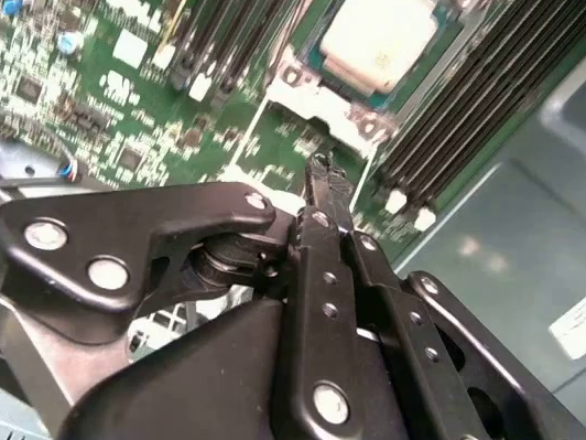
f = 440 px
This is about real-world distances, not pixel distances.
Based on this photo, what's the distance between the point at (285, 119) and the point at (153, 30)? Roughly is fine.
75 millimetres
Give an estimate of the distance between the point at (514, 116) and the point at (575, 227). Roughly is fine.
77 millimetres
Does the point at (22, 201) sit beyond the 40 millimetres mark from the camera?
yes
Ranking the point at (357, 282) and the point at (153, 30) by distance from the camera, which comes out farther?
the point at (153, 30)
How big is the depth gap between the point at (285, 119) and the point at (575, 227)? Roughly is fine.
53 millimetres
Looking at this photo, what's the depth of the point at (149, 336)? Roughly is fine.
194 millimetres
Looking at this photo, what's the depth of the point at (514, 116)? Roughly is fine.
224 millimetres
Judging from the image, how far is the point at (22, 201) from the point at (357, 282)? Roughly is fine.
76 millimetres
